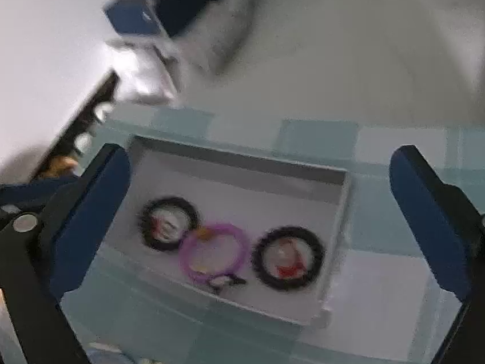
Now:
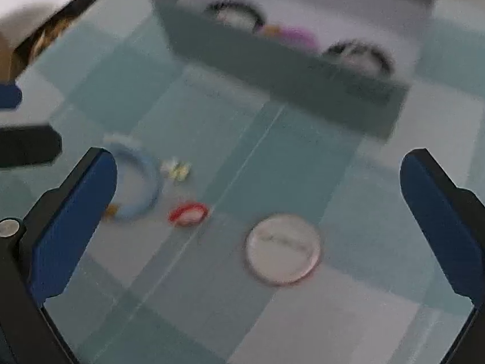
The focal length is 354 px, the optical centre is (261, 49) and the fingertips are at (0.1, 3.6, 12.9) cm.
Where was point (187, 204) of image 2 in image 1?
out of view
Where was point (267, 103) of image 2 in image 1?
[213, 300]
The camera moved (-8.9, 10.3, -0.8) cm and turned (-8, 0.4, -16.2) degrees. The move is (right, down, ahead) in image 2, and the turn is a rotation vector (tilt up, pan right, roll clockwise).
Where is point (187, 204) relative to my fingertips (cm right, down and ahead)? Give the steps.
In image 1: out of view, so can't triangulate
Depth by eye ≈ 17.9 cm
Right of the camera ≈ -4.1 cm
Down from the camera ≈ 8.5 cm
Offset = (right, down, depth) - fingertips = (-4.1, 8.5, 17.9) - (0.1, 3.6, 12.9) = (-4.2, 4.9, 5.0) cm
If I closed now, would that point be between the fingertips? no
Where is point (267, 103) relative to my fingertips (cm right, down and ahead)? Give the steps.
In image 1: (213, 300)
Lens distortion: too large to triangulate
Depth by eye ≈ 24.4 cm
Right of the camera = (x - centre x) · depth / focal length = (267 - 261) · 24.4 / 354 = 0.4 cm
Down from the camera = (y - centre y) · depth / focal length = (103 - 49) · 24.4 / 354 = 3.7 cm
Offset = (right, down, depth) - fingertips = (0.4, 3.7, 24.4) - (0.1, 3.6, 12.9) = (0.3, 0.1, 11.5) cm
If I closed now, would that point be between the fingertips? no
